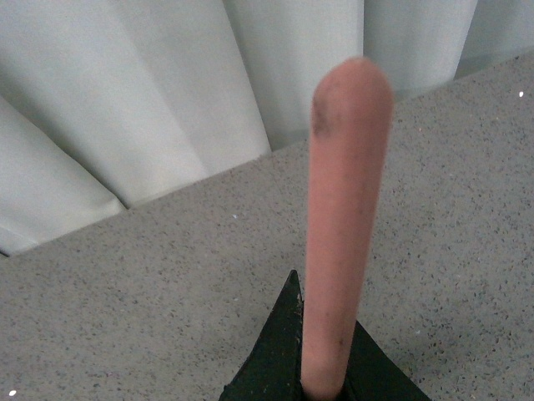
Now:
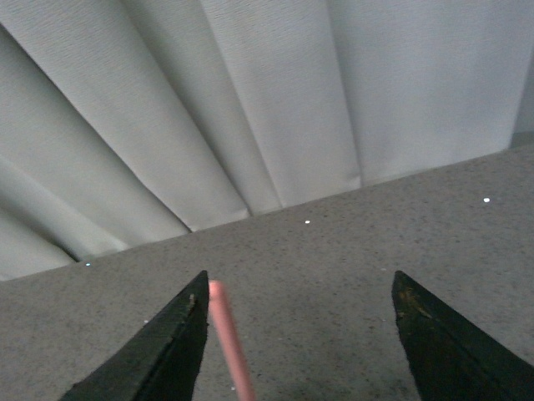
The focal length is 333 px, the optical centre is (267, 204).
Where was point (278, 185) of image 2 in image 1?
[2, 225]
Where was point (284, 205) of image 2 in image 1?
[33, 242]
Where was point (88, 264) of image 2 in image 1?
out of view
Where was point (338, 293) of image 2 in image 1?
[69, 348]
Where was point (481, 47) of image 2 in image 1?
[150, 59]
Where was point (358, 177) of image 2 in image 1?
[111, 202]
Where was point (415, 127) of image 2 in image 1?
[146, 144]
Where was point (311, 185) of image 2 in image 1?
[51, 219]
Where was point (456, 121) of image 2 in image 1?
[183, 135]
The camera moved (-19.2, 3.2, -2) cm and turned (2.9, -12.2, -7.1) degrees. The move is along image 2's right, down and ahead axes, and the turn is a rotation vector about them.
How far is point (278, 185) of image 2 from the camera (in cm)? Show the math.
In image 1: (2, 225)
Lens distortion: small
Without the rotation = (2, 225) rotated by (-2.9, 12.2, 7.1) degrees = (100, 213)
Disparity in x = 100 − 278 = -178 px
Pixels from centre = 100 − 267 = -167 px
Depth = (focal length × move right − pixels from centre × move ahead) ÷ disparity = (333 × (-19.2) − (-167) × (-2)) ÷ (-178) = (-6393.6 − 334) ÷ (-178) = -6727.6 ÷ (-178) = 37.8 cm
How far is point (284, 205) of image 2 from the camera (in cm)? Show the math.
In image 1: (33, 242)
Lens distortion: small
Without the rotation = (33, 242) rotated by (-2.9, 12.2, 7.1) degrees = (122, 232)
Disparity in x = 122 − 284 = -162 px
Pixels from centre = 122 − 267 = -145 px
Depth = (focal length × move right − pixels from centre × move ahead) ÷ disparity = (333 × (-19.2) − (-145) × (-2)) ÷ (-162) = (-6393.6 − 290) ÷ (-162) = -6683.6 ÷ (-162) = 41.3 cm
